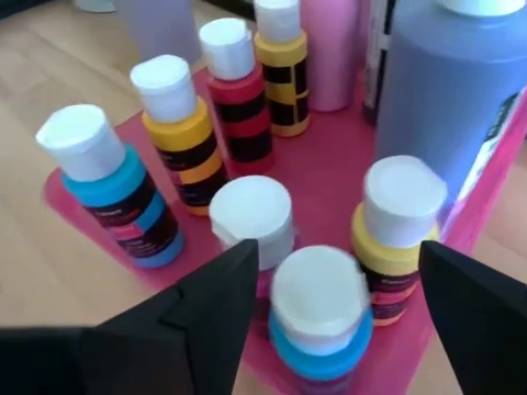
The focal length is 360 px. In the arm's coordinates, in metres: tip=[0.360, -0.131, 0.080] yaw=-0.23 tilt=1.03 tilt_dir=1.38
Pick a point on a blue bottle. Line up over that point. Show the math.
Blue bottle: pixel (470, 44)
Where the gripper would land: (343, 255)
Gap right in the image ~ 0.040 m
Gap up in the image ~ 0.046 m
Image right, in the arm's axes = (cos(yaw), sin(yaw)) = (cos(-0.23), sin(-0.23)) = (0.974, -0.228)
Image up, in the arm's axes = (-sin(yaw), cos(yaw)) = (0.228, 0.974)
Move = gap right * image right + gap up * image up = 0.040 * (0.974, -0.228) + 0.046 * (0.228, 0.974) = (0.049, 0.036) m
New position = tip + move = (0.360, -0.131) + (0.049, 0.036) = (0.409, -0.095) m
Distance to move = sqrt(0.049**2 + 0.036**2) = 0.061 m
Lined up already (within 0.02 m)? 0.061 >= 0.02, so no
